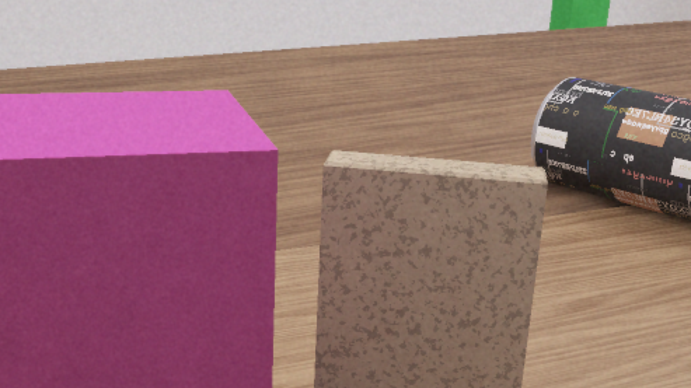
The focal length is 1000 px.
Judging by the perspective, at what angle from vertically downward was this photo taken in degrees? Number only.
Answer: 72
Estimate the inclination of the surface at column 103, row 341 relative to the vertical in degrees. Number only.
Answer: 0
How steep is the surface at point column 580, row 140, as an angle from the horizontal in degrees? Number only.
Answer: 80
